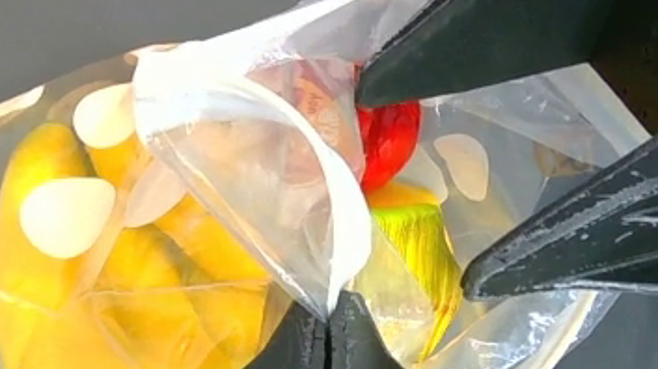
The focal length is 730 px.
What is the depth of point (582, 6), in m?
0.202
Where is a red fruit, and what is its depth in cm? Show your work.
Position in the image: (386, 127)
Edge pixels: (388, 104), (392, 177)
Size in the image = sqrt((392 - 388)^2 + (177 - 104)^2) = 73 px
Real size: about 2.0 cm
Distance = focal length * real size / size in the image = 730 * 2.0 / 73 = 20.0 cm
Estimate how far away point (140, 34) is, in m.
0.333
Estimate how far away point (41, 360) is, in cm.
20.8
